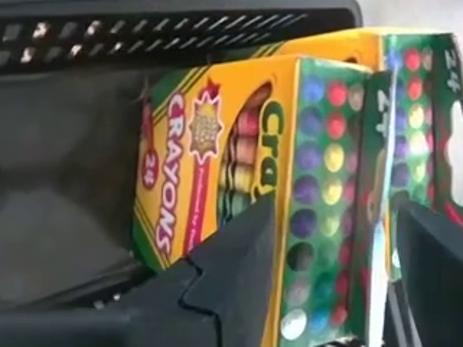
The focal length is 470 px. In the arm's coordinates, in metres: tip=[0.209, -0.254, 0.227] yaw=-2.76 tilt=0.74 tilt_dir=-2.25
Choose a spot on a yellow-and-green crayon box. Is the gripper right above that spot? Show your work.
Yellow-and-green crayon box: pixel (306, 187)
Going straight down, the gripper lands at: (337, 215)
Error right in the image: about -0.008 m
Error up in the image: about 0.007 m
Image right, in the arm's axes = (cos(yaw), sin(yaw)) = (cos(-2.76), sin(-2.76)) = (-0.928, -0.372)
Image up, in the arm's axes = (-sin(yaw), cos(yaw)) = (0.372, -0.928)
Move = error right * image right + error up * image up = -0.008 * (-0.928, -0.372) + 0.007 * (0.372, -0.928) = (0.010, -0.004) m
Goal = tip + move = (0.209, -0.254) + (0.010, -0.004) = (0.219, -0.258) m
Distance to move = sqrt(0.010^2 + (-0.004)^2) = 0.011 m
Lined up (within 0.02 m)? 0.011 < 0.02, so yes
